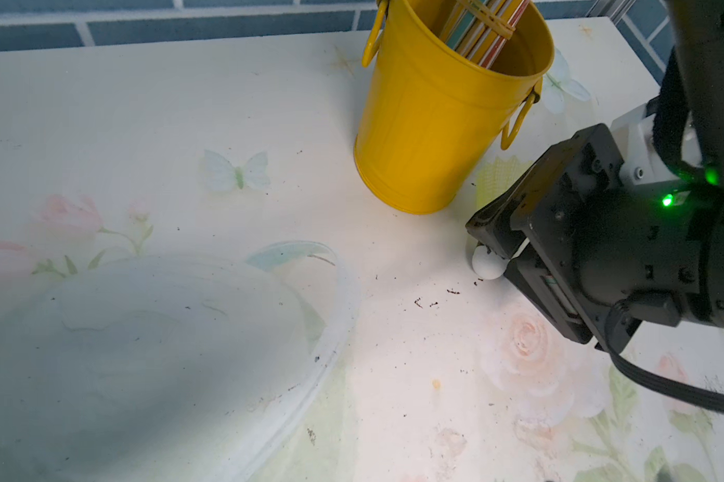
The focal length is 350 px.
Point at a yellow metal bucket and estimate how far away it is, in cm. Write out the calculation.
Pixel: (431, 122)
Edge pixels: (374, 70), (529, 108)
Size in the image = √((529 − 374)² + (108 − 70)²) = 160 px
Actual size ≈ 9.8 cm
Depth = focal length × actual size ÷ size in the image = 350 × 9.8 ÷ 160 = 21.4 cm
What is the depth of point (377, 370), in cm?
22.2
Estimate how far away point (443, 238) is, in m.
0.274
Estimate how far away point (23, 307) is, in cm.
17.4
